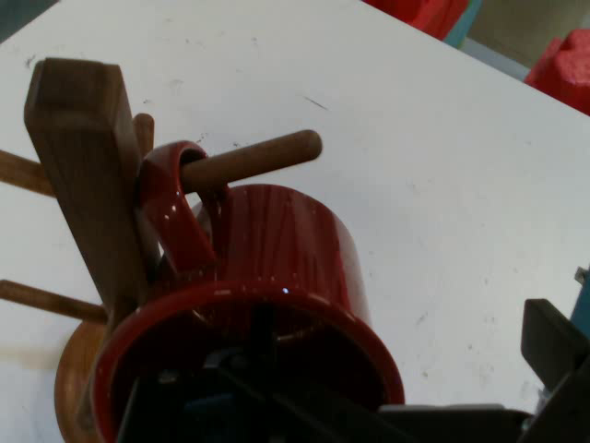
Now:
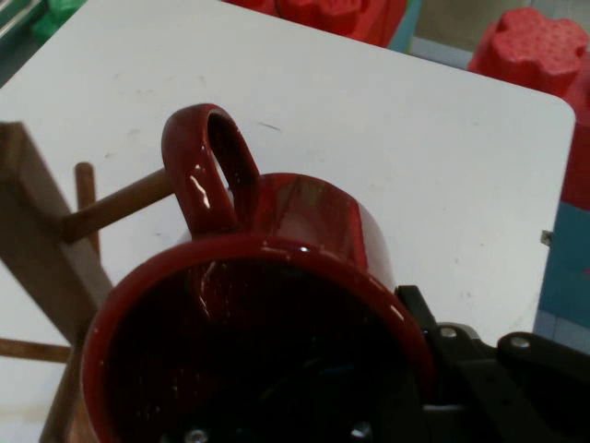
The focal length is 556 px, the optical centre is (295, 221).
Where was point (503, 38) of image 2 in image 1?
[567, 57]
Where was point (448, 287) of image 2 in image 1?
[471, 304]
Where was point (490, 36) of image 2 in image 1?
[554, 53]
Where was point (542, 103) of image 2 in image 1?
out of view
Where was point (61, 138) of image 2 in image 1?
hidden
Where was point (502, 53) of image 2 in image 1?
[564, 73]
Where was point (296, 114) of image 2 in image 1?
[345, 96]
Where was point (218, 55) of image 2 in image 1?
[276, 19]
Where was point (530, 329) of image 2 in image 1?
hidden
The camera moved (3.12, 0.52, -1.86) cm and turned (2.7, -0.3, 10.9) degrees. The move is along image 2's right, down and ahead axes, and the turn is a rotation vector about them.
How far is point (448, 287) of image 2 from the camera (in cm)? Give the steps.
Same point in image 1: (471, 304)
Lens distortion: small
With the camera's turn undone = (471, 304) rotated by (-2.7, 0.3, -10.9) degrees = (491, 296)
Shift in x = 491 - 448 = 43 px
Pixels from centre = 491 - 295 = 196 px
Depth = (focal length * move right - pixels from centre * move ahead) / shift = (556 * 3.12 - 196 * (-1.86)) / 43 = (1734.72 - (-364.56)) / 43 = 2099.28 / 43 = 48.8 cm
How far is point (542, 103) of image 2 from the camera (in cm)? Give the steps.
Same point in image 1: out of view, so can't triangulate
Estimated depth: about 61.7 cm
